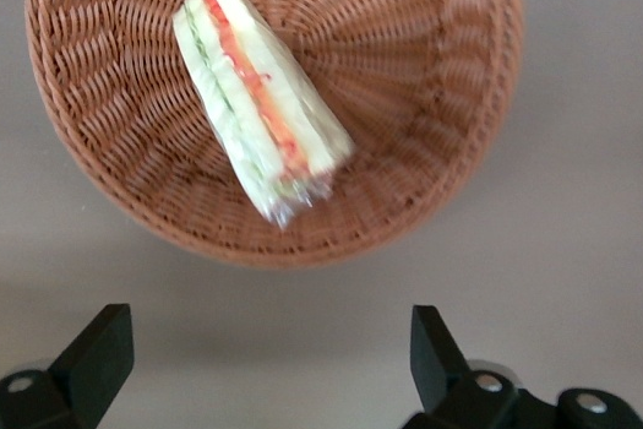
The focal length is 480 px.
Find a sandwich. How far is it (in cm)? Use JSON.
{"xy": [260, 113], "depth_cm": 24.8}
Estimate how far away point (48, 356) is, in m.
0.45
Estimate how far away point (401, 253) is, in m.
0.40
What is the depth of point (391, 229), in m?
0.32
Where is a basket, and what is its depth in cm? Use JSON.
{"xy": [404, 56], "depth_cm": 32.3}
